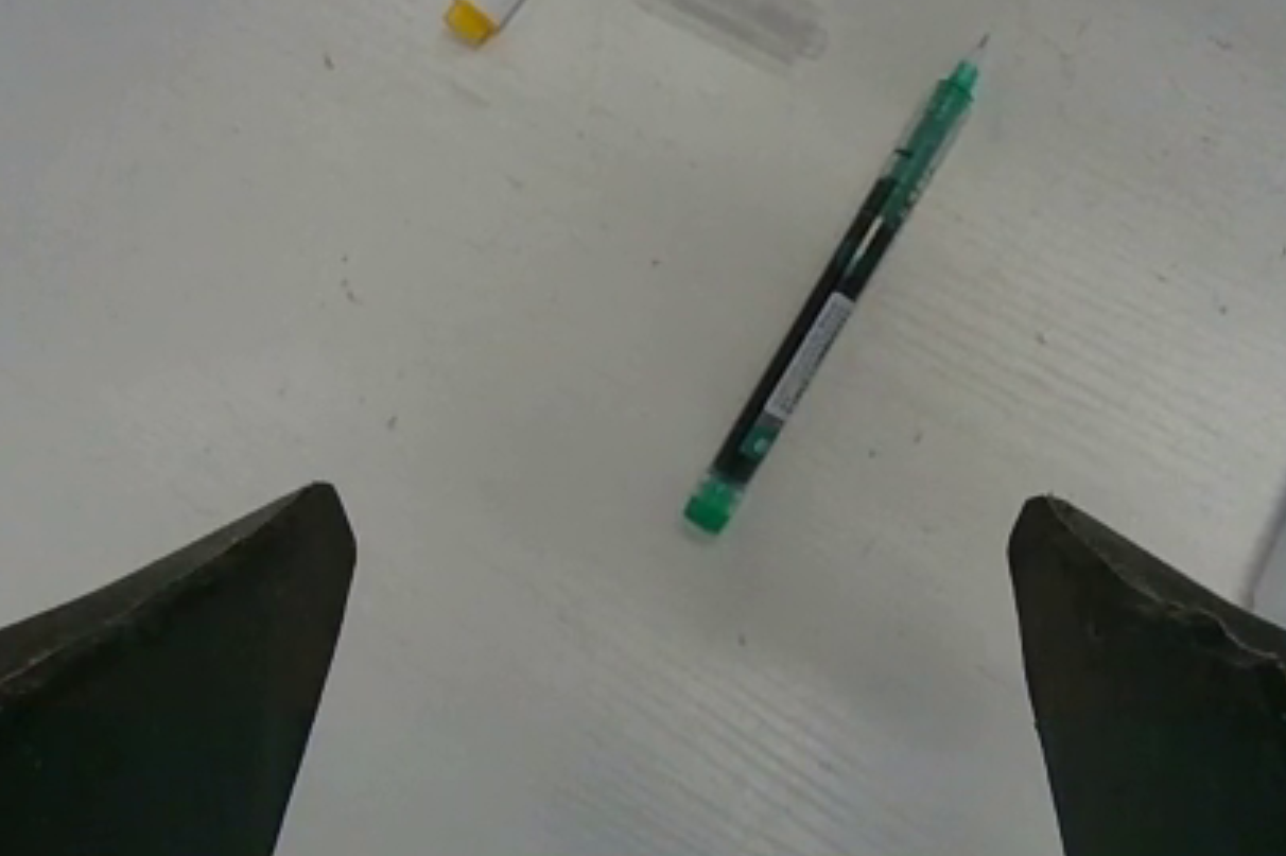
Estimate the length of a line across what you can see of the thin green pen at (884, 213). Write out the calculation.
Actual span ≈ 12.5 cm
Opposite edges: (699, 529), (986, 40)
Apparent span = sqrt((986 - 699)^2 + (529 - 40)^2) = 567 px
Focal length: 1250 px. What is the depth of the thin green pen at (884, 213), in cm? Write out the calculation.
Distance = focal length * actual span / apparent span = 1250 * 12.5 / 567 = 27.6 cm
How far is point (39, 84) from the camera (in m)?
0.315
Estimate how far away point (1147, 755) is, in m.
0.105
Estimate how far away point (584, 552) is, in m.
0.281
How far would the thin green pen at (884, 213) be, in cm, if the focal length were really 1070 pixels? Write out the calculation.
Distance = focal length * actual span / apparent span = 1070 * 12.5 / 567 = 23.6 cm
